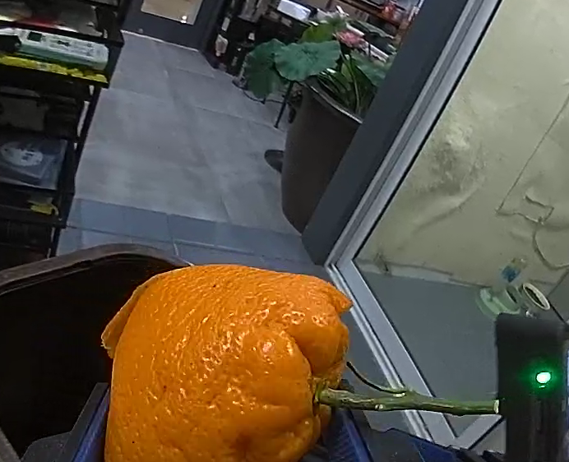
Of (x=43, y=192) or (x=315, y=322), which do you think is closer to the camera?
(x=315, y=322)

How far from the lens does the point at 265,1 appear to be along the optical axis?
12.735ft

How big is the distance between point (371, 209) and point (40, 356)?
140.3 centimetres

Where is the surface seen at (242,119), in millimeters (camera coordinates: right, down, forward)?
(-258, -704, 3136)

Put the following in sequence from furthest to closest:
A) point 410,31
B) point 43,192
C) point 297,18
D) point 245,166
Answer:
point 297,18 > point 245,166 > point 410,31 > point 43,192

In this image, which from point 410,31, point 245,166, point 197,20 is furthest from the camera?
point 197,20

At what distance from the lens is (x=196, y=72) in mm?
3640

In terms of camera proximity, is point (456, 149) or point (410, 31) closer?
point (410, 31)

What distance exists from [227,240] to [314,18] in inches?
97.94

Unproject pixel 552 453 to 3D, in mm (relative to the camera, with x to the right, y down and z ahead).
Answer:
(98, 76, 150)

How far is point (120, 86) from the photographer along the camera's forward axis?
2.822 meters

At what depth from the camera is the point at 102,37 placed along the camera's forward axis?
0.614 meters

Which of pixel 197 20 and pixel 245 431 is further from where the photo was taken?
pixel 197 20

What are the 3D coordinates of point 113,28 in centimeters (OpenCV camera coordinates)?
(-23.2, -28.9, 64.3)

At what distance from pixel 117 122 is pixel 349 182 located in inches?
52.08

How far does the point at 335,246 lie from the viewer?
5.685 ft

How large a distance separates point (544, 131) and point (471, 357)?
88.9 cm

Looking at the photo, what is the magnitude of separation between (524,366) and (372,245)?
1565 mm

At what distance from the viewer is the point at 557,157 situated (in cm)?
184.2

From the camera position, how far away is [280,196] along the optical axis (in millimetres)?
2438

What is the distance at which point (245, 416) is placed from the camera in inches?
3.64

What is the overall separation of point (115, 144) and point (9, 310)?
2039 millimetres

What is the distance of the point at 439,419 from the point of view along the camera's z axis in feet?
4.143
